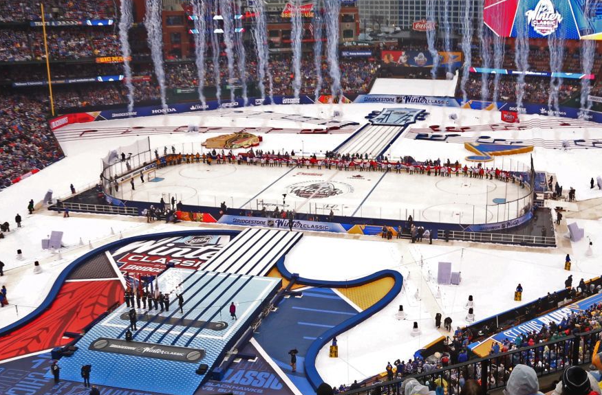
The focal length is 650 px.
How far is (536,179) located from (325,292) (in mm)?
18590

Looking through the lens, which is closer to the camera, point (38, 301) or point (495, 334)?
point (495, 334)

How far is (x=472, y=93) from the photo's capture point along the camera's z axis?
6973 centimetres

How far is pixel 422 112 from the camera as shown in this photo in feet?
214

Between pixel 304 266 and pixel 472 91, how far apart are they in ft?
157

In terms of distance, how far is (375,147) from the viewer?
5035cm

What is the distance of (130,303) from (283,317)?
18.4 ft

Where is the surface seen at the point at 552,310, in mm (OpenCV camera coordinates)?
(8874, 4020, 22334)

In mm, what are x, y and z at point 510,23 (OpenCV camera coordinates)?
(22846, -19035, 67551)

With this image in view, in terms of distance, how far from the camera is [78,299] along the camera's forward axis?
27.3 metres

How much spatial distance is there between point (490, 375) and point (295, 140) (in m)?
41.0

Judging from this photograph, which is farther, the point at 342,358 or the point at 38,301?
the point at 38,301

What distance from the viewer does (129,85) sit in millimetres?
68612

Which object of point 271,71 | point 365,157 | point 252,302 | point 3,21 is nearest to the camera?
point 252,302

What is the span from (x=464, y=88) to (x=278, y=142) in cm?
2811

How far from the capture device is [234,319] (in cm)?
2404

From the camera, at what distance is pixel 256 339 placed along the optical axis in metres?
23.4

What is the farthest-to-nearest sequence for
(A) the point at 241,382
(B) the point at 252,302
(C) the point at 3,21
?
(C) the point at 3,21, (B) the point at 252,302, (A) the point at 241,382

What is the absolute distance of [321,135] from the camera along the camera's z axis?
5526cm

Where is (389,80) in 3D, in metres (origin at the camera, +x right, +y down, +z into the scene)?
(10.77, -14.26, 77.28)

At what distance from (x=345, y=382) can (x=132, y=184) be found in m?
24.4

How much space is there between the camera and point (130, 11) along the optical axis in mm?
75163

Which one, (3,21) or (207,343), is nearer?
(207,343)
